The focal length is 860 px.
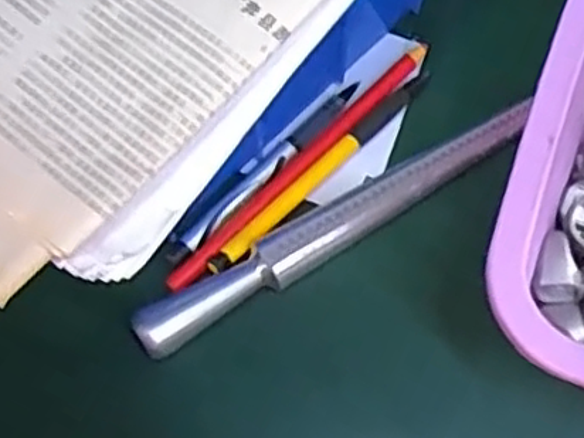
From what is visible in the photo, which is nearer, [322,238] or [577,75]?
[577,75]

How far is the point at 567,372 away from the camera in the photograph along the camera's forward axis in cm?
30.3

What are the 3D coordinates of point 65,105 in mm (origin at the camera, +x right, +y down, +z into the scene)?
(-78, -39, 299)

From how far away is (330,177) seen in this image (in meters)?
0.396

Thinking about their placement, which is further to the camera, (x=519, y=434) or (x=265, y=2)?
(x=519, y=434)

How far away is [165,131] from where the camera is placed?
0.964ft

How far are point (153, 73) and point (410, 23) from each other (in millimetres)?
176

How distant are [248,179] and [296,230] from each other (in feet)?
0.131

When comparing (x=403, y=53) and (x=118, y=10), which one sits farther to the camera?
(x=403, y=53)

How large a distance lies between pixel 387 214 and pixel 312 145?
50mm

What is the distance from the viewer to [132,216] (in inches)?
11.50

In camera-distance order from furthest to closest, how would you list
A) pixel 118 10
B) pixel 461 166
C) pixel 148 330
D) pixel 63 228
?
pixel 461 166
pixel 148 330
pixel 118 10
pixel 63 228

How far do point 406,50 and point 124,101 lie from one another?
0.173 metres

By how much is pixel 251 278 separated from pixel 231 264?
0.013 m

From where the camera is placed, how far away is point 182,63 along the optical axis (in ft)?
0.992

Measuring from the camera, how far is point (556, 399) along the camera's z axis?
365 millimetres

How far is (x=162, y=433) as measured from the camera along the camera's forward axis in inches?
14.19

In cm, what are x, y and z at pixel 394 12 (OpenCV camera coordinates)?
(5.1, -10.2, 42.5)

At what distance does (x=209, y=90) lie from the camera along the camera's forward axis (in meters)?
0.297

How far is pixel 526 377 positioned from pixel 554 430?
2.5cm

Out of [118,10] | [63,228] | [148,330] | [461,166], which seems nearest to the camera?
[63,228]

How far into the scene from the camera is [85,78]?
30.4cm

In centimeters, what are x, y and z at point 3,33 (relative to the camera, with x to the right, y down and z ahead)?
(-10.2, -6.5, 30.8)
